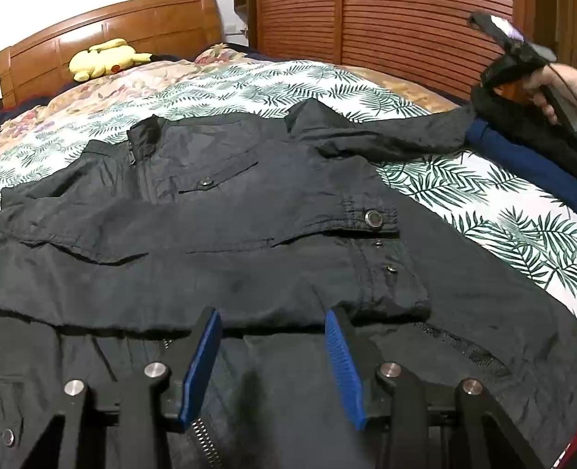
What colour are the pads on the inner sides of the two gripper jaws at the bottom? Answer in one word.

Blue

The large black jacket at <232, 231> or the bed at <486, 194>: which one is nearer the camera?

The large black jacket

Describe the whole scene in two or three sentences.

A dark jacket is spread out across a bed with a leaf-patterned cover, with a soft toy lying near the headboard. More dark clothing lies at the right, where a hand is holding a gripper-like device. The two jaws of the camera's own gripper reach in from the bottom of the view.

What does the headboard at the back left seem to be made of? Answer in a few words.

Polished brown wood

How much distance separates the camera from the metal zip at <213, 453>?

Roughly 10.5 cm

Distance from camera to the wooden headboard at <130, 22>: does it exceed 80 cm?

Yes

